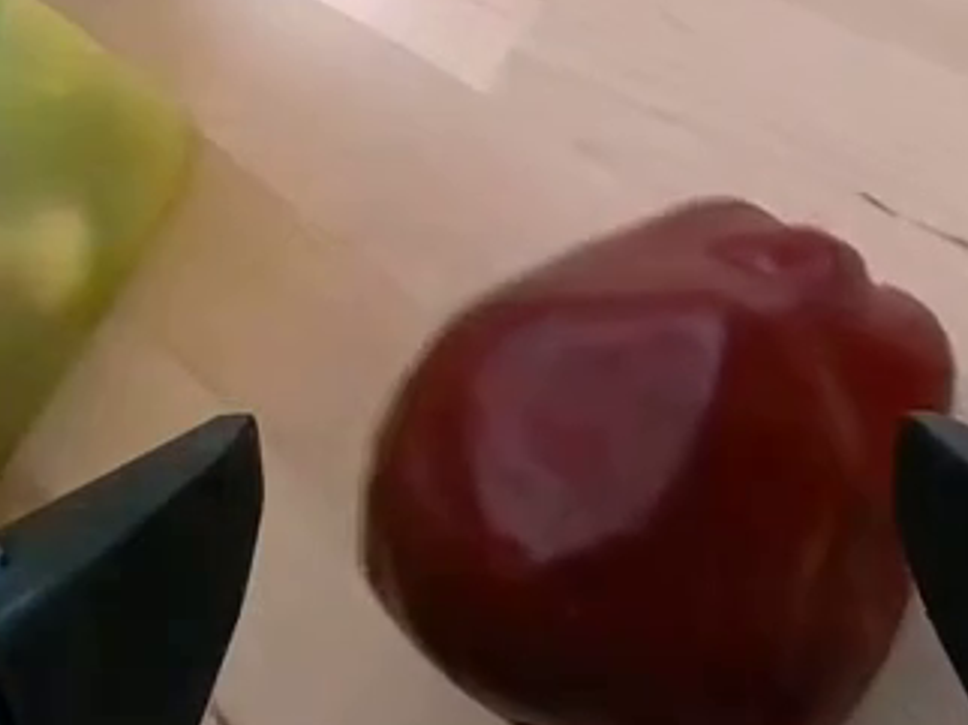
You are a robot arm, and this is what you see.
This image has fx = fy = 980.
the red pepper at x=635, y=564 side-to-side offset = 0.5 cm right
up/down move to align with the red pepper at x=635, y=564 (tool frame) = 1.0 cm down
